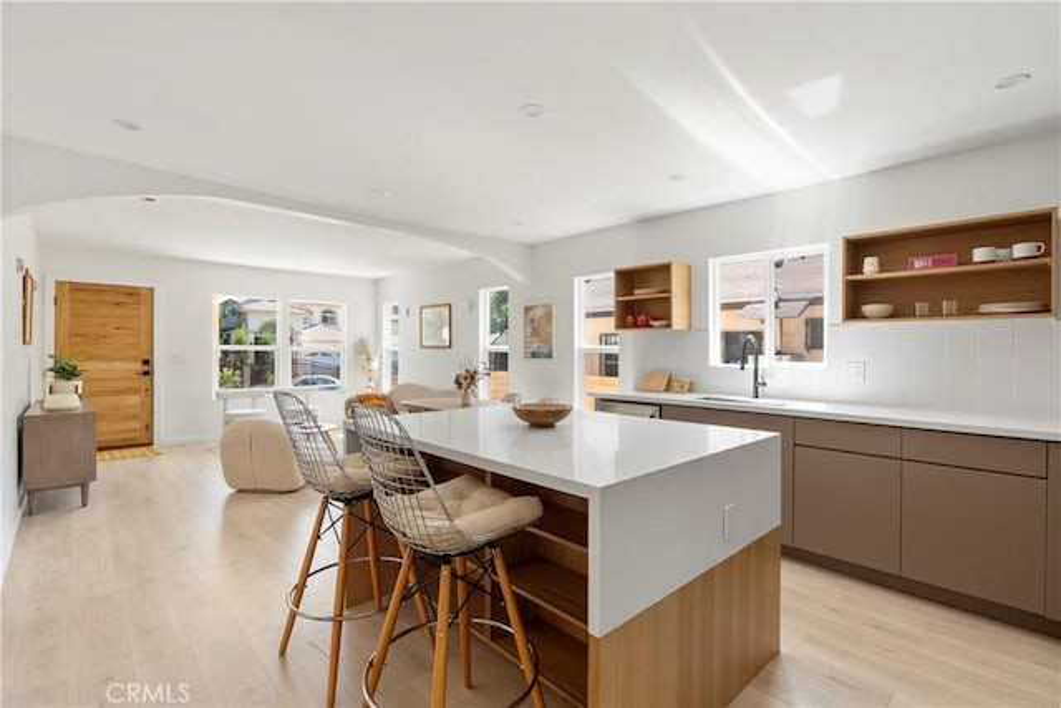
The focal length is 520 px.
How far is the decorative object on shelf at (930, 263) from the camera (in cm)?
291.6
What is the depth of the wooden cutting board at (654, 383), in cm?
445.1
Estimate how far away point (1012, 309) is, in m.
2.693
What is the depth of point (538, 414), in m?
2.162
